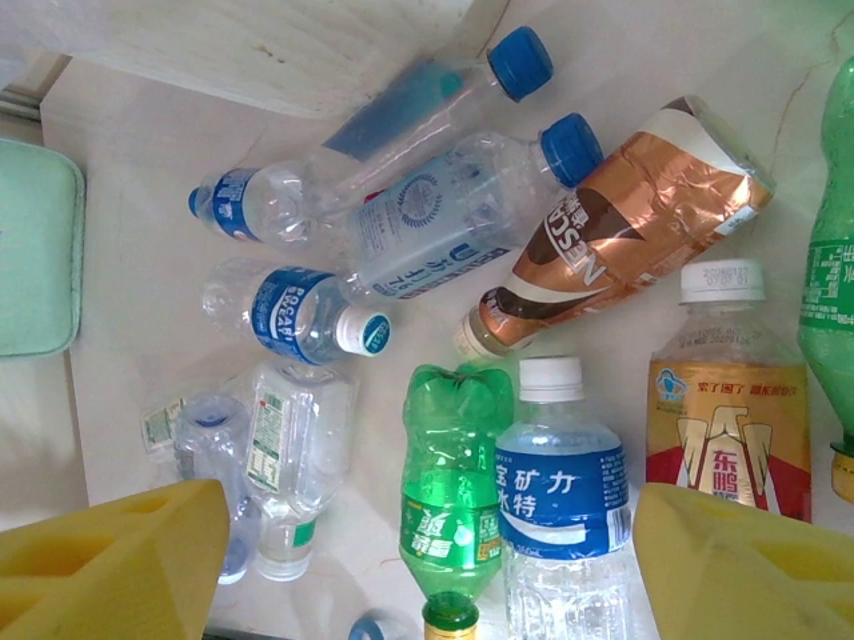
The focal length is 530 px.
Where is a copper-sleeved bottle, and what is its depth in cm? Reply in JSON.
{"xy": [627, 227], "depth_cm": 21.0}
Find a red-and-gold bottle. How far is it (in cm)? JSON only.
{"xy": [727, 414], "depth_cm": 19.3}
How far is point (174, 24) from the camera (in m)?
0.186
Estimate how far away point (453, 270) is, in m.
0.286
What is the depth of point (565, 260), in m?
0.231
